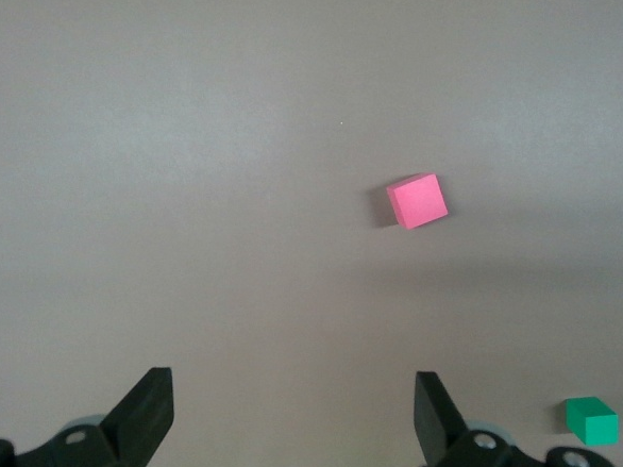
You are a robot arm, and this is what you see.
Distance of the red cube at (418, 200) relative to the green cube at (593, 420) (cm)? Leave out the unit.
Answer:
44.0
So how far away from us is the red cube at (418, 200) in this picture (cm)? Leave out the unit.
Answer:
55.2
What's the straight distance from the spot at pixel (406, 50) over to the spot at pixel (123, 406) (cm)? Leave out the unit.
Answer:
58.4
